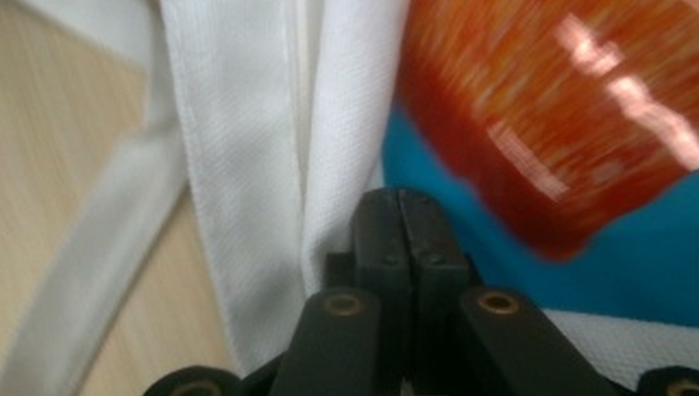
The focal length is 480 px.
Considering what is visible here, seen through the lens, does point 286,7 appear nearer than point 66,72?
Yes

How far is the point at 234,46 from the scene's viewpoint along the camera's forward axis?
9.9 cm

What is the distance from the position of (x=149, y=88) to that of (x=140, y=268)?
0.063m

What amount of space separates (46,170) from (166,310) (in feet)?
0.209

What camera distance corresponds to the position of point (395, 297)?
3.03 inches

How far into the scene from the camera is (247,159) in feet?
0.360

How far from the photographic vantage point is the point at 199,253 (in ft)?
0.497

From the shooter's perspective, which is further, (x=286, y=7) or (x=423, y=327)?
(x=286, y=7)

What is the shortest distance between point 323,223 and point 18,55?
0.145 m

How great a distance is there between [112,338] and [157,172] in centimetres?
5.4

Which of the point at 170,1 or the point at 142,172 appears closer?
the point at 170,1

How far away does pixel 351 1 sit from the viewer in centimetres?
8.8

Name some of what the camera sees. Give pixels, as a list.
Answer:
- orange packet (584, 72)

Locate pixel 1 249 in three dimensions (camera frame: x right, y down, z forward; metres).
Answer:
(-0.112, 0.016, 0.151)

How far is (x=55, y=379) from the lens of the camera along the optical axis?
0.466ft

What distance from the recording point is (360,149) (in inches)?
3.77

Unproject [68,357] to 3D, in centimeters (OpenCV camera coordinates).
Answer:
(-8.6, 4.9, 14.3)

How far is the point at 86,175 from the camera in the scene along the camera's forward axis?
0.157 m
